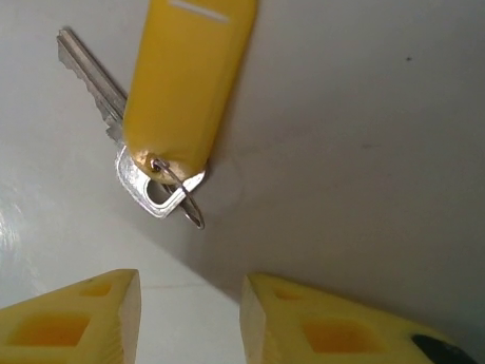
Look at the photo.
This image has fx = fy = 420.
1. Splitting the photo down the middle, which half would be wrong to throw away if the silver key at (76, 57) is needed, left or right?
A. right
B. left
B
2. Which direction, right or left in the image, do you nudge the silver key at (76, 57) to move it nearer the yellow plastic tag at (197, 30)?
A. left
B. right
B
